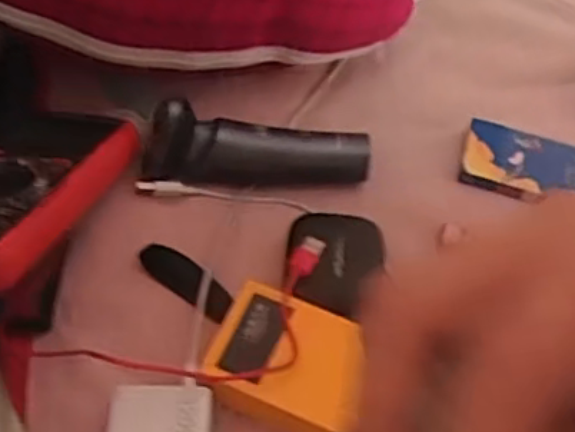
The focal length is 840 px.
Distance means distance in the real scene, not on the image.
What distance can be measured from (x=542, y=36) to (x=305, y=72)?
22.2 cm

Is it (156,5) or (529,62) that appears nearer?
(156,5)

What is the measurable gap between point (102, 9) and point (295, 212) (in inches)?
7.54

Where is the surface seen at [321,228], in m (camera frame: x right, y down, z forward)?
(0.022, 0.008, 0.555)

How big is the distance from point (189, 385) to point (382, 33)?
0.306 meters

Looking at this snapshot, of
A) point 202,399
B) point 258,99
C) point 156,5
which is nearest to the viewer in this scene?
point 202,399

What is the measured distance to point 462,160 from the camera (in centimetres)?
61.5

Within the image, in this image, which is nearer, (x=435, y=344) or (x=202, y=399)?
(x=435, y=344)

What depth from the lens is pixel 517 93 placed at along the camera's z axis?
0.680 metres

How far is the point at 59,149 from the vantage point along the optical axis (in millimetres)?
588

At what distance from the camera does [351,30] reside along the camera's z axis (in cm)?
61.4

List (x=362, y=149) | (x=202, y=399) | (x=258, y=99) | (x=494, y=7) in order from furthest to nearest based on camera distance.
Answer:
(x=494, y=7) → (x=258, y=99) → (x=362, y=149) → (x=202, y=399)

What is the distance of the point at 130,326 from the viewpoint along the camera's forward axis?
52.8 centimetres

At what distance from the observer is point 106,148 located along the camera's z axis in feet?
1.706

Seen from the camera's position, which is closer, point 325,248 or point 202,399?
point 202,399

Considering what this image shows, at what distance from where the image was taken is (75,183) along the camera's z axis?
19.60 inches

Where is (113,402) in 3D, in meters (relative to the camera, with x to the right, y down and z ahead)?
(-0.098, 0.105, 0.478)

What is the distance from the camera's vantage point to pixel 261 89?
2.135 feet

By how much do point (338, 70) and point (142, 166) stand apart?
177mm

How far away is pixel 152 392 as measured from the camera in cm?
47.6

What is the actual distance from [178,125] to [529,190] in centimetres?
25.6

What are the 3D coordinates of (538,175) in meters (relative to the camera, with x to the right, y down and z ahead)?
(0.181, -0.030, 0.611)

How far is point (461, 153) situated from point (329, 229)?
0.136 meters
